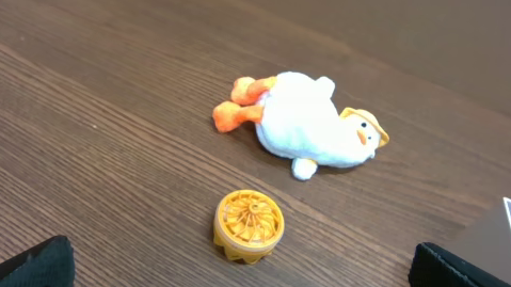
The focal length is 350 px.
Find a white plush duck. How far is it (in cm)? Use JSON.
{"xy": [310, 136], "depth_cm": 30.9}
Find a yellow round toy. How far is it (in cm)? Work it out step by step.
Position in the image: (249, 219)
Edges: (249, 190), (249, 262)
Apparent size = 262 - 190 = 72 px
Actual size: about 5.3 cm
Distance from the camera = focal length * actual size / apparent size = 350 * 5.3 / 72 = 25.8 cm
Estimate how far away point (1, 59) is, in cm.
34.9
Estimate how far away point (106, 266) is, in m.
0.23
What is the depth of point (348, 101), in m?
0.46
